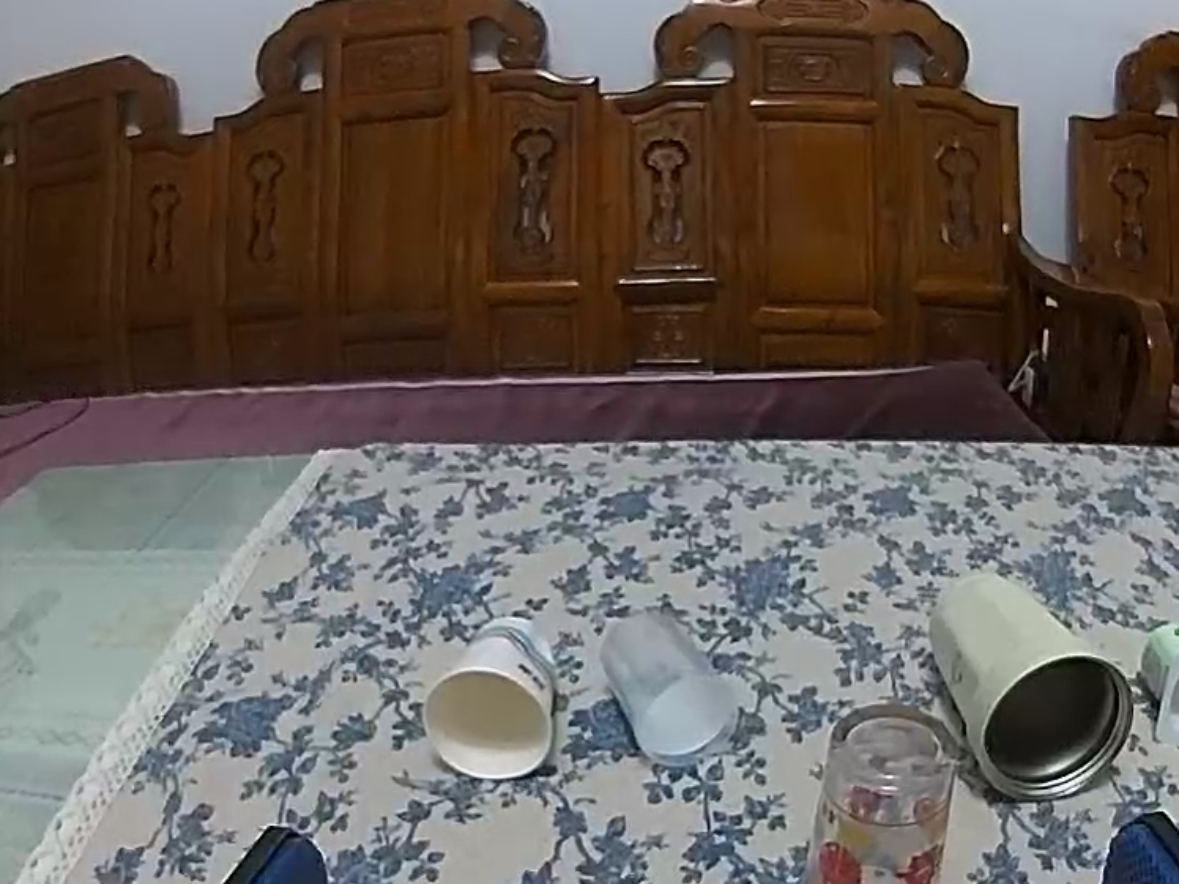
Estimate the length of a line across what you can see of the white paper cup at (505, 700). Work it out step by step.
True size ~ 7.2 cm
Edges: (426, 700), (557, 700)
Apparent size = 557 - 426 = 131 px
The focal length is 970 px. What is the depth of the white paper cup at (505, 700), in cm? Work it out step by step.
Distance = focal length * true size / apparent size = 970 * 7.2 / 131 = 53.3 cm
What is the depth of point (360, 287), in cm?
153.7
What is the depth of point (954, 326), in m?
1.574
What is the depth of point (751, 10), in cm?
142.4
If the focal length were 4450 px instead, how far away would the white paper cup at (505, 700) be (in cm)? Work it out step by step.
Distance = focal length * true size / apparent size = 4450 * 7.2 / 131 = 244.6 cm
